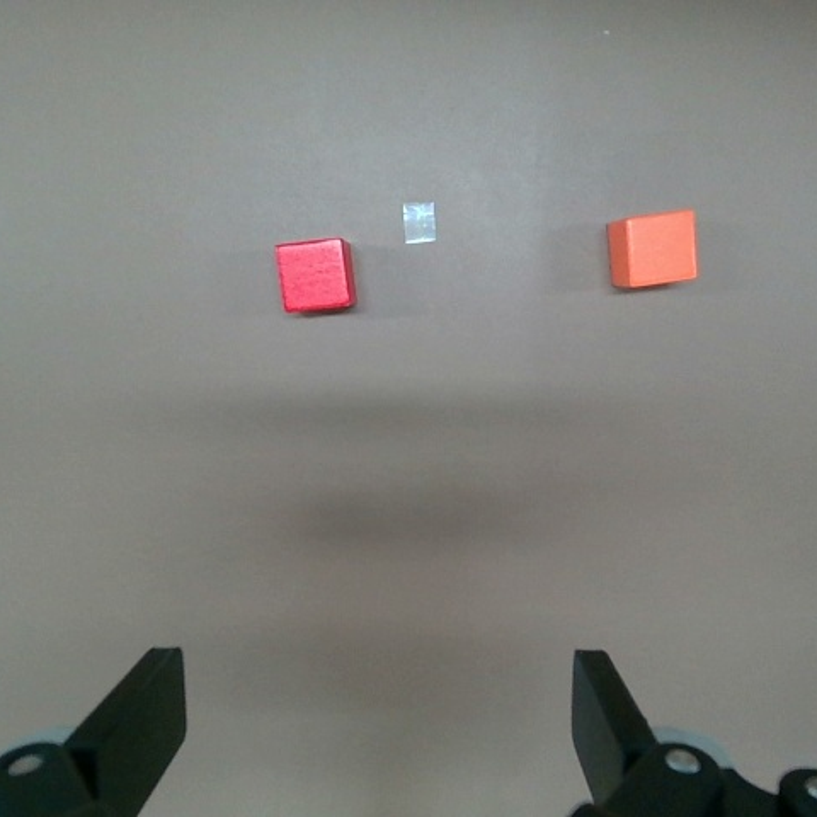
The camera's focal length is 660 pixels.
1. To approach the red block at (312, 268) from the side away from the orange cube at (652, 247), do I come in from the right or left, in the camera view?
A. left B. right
A
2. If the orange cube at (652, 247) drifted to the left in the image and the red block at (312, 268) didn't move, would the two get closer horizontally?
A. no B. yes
B
